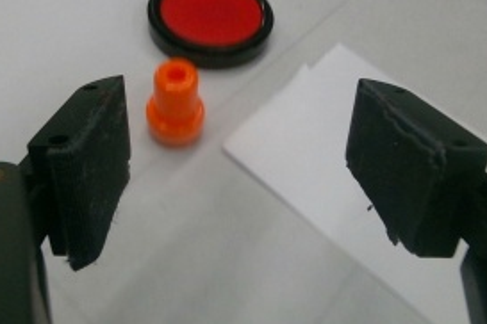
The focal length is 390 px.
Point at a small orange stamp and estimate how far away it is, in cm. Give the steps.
Location: (177, 105)
Endpoints: (175, 59), (175, 146)
Size in pixels = 146 - 59 = 87 px
Real size ~ 3.8 cm
Distance from the camera = focal length * real size / size in pixels = 390 * 3.8 / 87 = 17.0 cm
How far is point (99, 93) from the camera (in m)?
0.099
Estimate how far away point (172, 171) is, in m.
0.168
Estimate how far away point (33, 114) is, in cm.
17.6
